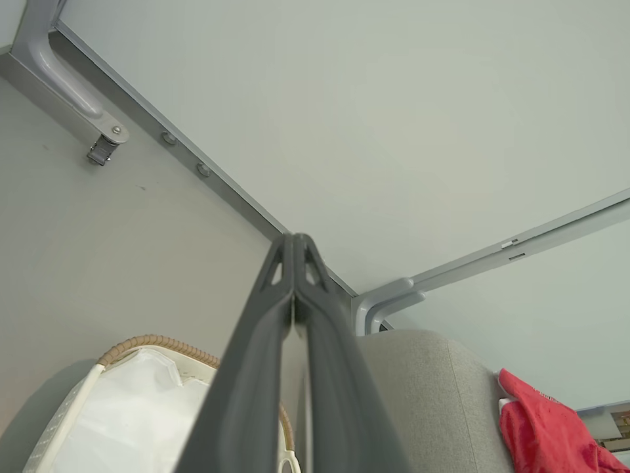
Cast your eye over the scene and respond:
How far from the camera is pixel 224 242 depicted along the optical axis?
77.7cm

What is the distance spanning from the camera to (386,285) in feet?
3.128

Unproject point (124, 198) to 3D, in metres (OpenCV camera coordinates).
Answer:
(-0.383, -0.079, 0.610)

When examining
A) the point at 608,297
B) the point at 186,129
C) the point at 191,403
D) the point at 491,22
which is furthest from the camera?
the point at 608,297

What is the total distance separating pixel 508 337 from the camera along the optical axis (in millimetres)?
1054

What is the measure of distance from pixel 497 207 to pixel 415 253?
0.216 meters

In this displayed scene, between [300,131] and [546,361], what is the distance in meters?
1.134

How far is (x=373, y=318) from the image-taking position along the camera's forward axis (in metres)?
1.002

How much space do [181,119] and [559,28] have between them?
2.299ft

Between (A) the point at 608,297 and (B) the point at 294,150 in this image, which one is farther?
(A) the point at 608,297

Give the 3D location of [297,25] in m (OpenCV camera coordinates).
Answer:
(-0.030, -0.367, 0.560)

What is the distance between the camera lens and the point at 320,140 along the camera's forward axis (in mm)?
690

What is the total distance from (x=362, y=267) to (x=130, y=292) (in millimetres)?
598

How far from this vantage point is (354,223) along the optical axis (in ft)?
2.692

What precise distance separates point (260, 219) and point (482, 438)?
2.300 feet

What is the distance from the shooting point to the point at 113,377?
13.86 inches

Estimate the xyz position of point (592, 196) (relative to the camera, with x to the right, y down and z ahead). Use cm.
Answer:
(59.5, -8.5, 71.6)

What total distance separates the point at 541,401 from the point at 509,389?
5.1cm

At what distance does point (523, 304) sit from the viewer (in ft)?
3.116

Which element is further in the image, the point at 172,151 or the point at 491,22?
the point at 172,151

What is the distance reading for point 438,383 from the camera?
0.569 meters

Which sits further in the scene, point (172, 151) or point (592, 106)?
point (172, 151)

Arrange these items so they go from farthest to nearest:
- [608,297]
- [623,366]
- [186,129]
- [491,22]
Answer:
[623,366]
[608,297]
[186,129]
[491,22]
